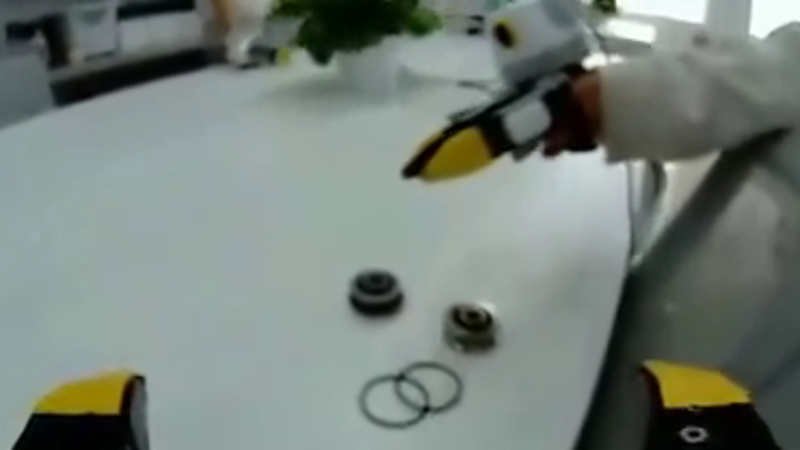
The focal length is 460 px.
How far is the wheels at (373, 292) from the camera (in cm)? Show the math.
Real size ≈ 4.2 cm
Edge pixels: (349, 292), (403, 292)
Size in the image = 403 - 349 = 54 px
Depth = focal length * real size / size in the image = 460 * 4.2 / 54 = 35.8 cm
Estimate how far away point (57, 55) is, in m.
1.977
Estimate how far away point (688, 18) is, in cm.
422.0
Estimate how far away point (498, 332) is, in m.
0.328
